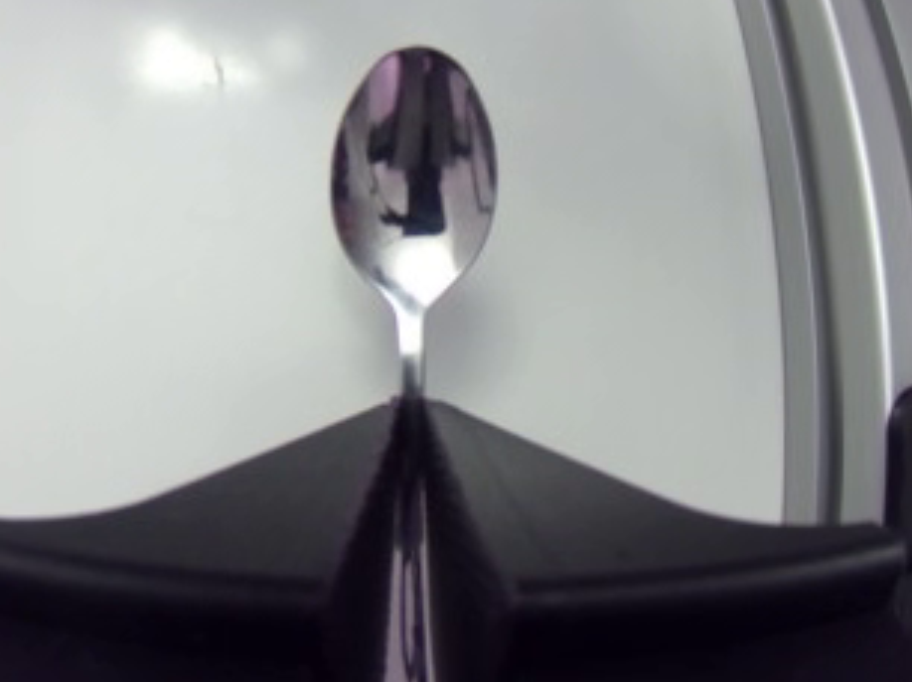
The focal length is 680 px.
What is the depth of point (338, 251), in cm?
15.1
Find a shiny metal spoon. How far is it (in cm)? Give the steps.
Location: (418, 138)
Edge pixels: (338, 223), (490, 223)
Span in pixels = 490 - 338 = 152 px
Physical span ≈ 2.6 cm
Depth = focal length × physical span / span in pixels = 680 × 2.6 / 152 = 11.6 cm
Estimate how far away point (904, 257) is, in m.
0.127
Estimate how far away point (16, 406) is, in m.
0.135
